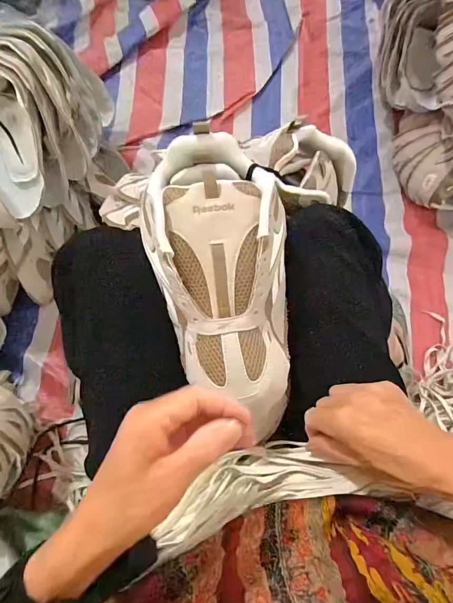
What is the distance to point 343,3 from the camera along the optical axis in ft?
3.281

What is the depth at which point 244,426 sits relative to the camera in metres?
0.235

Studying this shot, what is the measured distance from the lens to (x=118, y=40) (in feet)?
3.086

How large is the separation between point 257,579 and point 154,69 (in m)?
1.071

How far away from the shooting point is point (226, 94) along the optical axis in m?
0.908

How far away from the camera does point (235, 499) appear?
0.334 meters

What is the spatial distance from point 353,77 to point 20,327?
0.994m

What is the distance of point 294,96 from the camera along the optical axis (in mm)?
908

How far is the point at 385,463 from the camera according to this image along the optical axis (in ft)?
0.863

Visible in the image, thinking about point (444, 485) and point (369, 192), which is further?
point (369, 192)

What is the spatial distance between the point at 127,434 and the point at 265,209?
198 mm

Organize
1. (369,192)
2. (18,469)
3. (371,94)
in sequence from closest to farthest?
(18,469) → (369,192) → (371,94)

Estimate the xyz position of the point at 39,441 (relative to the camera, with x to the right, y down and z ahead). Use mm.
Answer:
(-327, 245, 637)

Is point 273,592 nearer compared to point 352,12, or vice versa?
point 273,592

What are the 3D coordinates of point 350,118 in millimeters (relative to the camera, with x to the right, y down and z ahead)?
(305, -451, 896)

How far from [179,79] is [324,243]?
2.473ft

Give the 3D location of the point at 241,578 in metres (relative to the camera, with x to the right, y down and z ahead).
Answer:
(0.011, 0.207, 0.272)

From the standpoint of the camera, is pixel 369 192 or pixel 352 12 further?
pixel 352 12

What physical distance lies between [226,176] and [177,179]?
0.046 m

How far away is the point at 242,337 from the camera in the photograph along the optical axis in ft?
1.047

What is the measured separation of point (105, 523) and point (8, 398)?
0.457 metres

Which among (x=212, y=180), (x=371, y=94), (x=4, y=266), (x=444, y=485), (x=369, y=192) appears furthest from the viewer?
(x=371, y=94)

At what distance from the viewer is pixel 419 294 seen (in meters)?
0.746
